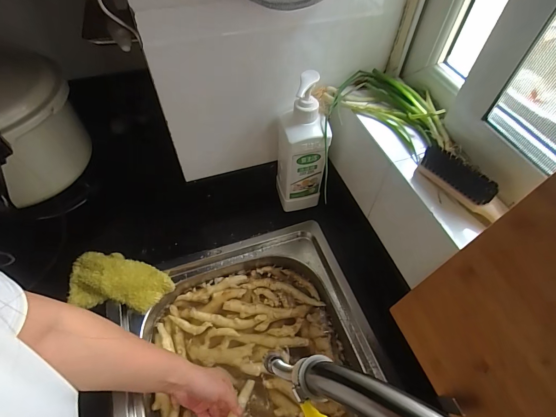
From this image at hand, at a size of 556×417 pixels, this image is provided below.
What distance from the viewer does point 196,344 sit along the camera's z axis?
56.6cm

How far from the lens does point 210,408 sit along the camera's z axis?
0.505 meters

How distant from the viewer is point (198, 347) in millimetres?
565

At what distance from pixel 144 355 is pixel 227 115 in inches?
14.57

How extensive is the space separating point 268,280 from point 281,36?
0.430 m

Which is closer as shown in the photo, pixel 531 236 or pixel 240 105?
pixel 531 236

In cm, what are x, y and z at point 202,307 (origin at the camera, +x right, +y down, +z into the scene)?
(-14.4, 19.0, 60.6)

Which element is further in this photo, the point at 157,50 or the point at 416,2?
the point at 416,2

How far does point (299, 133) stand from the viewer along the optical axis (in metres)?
0.502

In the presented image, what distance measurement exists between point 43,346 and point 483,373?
465 mm

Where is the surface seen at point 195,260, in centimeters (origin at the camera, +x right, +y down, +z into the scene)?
(-15.5, 9.7, 59.3)

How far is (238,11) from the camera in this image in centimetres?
39.3

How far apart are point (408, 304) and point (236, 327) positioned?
310 mm

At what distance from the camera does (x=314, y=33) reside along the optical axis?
1.527 ft

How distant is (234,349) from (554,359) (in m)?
0.445

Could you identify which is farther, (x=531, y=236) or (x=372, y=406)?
(x=531, y=236)

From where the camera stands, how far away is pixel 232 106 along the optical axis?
1.674ft

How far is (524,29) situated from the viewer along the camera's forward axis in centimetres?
33.5

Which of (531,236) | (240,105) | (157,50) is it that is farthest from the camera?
(240,105)

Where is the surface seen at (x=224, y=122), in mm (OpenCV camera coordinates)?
(-88, -142, 520)

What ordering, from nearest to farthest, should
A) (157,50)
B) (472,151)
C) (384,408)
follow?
1. (384,408)
2. (157,50)
3. (472,151)

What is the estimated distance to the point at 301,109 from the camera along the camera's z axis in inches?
19.21

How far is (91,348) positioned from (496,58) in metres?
0.581
